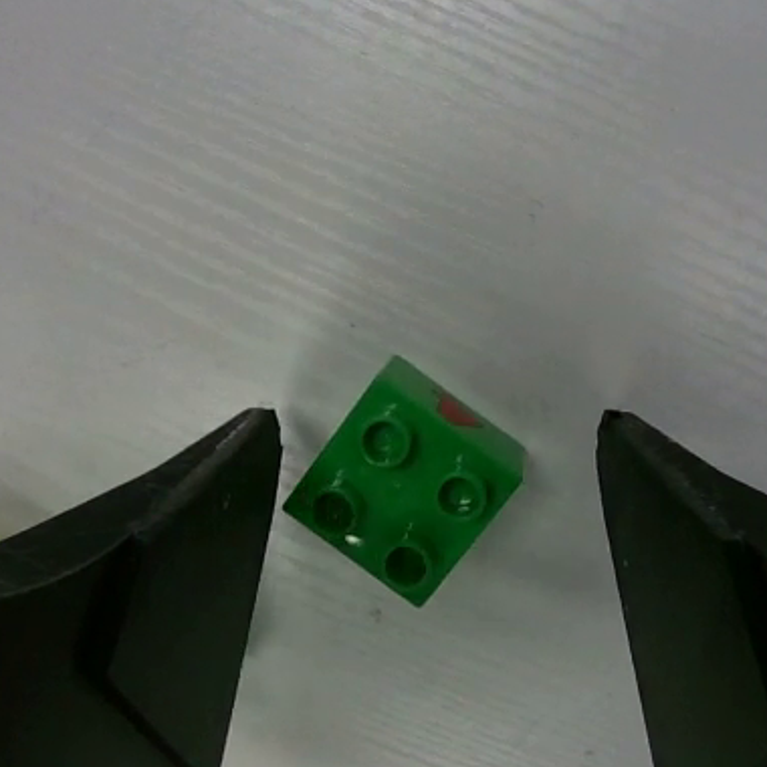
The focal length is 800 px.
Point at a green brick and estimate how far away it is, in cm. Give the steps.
Pixel: (412, 477)
Opposite edges: (337, 430), (479, 533)
Apparent size = √((479 - 337)² + (533 - 430)²) = 175 px
Actual size ≈ 3.1 cm
Distance from the camera = focal length × actual size / apparent size = 800 × 3.1 / 175 = 14.2 cm
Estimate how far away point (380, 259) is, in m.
0.152
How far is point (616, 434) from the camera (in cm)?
13.5
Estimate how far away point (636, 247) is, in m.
0.146
